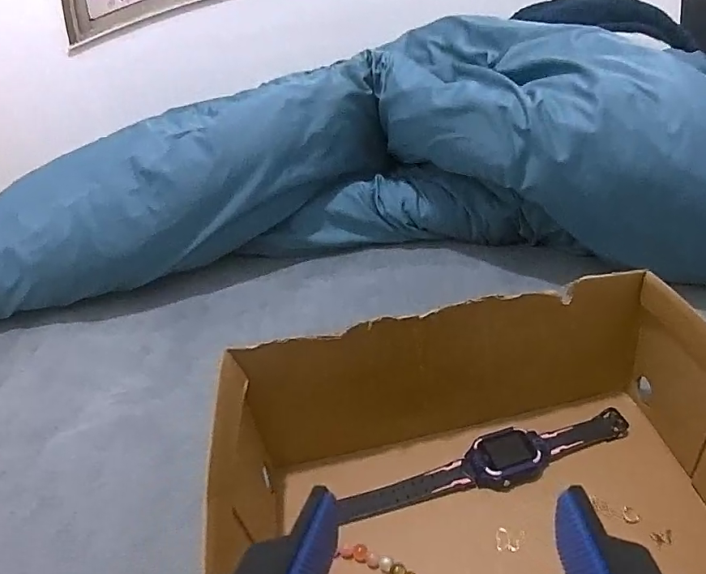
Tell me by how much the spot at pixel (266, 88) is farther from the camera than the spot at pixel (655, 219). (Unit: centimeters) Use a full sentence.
Subtracting the depth of the spot at pixel (655, 219) from that of the spot at pixel (266, 88) gives 19.6 centimeters.
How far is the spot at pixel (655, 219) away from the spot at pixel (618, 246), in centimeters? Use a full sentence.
The spot at pixel (655, 219) and the spot at pixel (618, 246) sit about 5.6 centimeters from each other.
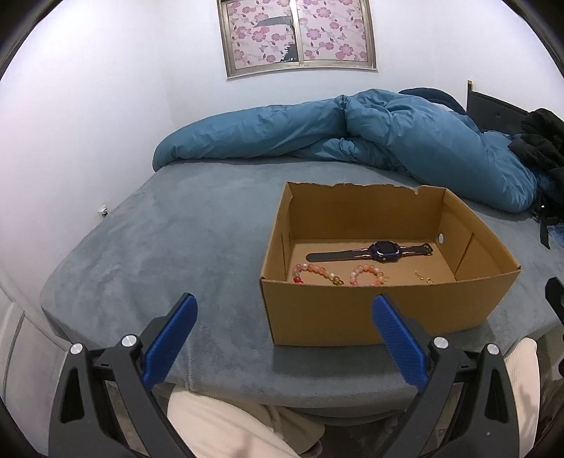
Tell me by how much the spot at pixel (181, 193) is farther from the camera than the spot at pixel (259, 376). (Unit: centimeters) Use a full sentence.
Subtracting the depth of the spot at pixel (259, 376) from that of the spot at pixel (181, 193) gives 39.7 centimeters.
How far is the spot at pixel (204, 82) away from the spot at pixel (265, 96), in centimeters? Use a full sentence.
The spot at pixel (204, 82) and the spot at pixel (265, 96) sit about 63.4 centimeters from each other.
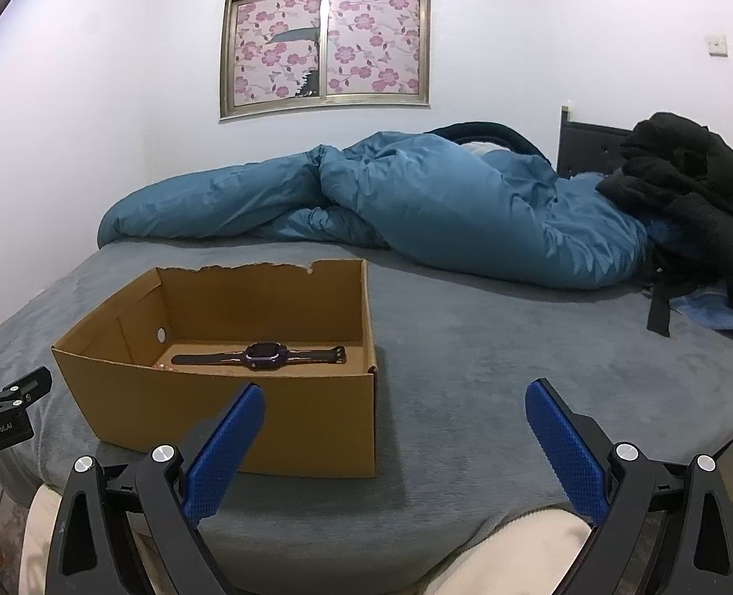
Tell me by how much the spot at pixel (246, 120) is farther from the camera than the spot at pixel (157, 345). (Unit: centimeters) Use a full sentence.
Subtracting the depth of the spot at pixel (157, 345) from that of the spot at pixel (246, 120) gives 141.7 centimeters.
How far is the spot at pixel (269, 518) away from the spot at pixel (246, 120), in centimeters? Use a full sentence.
The spot at pixel (269, 518) and the spot at pixel (246, 120) sit about 218.9 centimeters from each other.
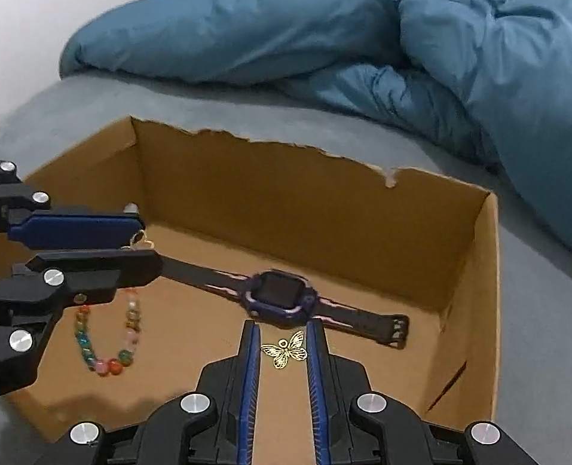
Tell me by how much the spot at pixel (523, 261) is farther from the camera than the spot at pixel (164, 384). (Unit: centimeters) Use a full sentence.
Subtracting the depth of the spot at pixel (164, 384) from that of the spot at pixel (523, 261) gives 9.2 centimeters.
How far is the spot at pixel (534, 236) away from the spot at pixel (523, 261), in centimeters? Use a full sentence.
The spot at pixel (534, 236) and the spot at pixel (523, 261) sit about 5.4 centimeters from each other.
